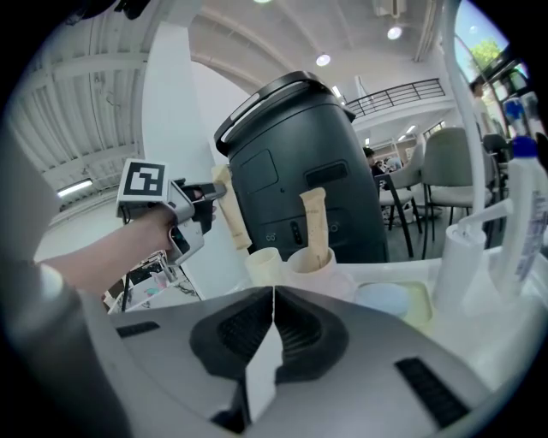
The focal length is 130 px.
[request] What distance is pixel [342, 267] from the camera at?
[reply] 9.6 inches
[request] Tell me the distance from the viewpoint to pixel [285, 325].
[reply] 3.3 inches
[request] Tell me the distance from the camera to pixel [271, 263].
[reply] 10.2 inches
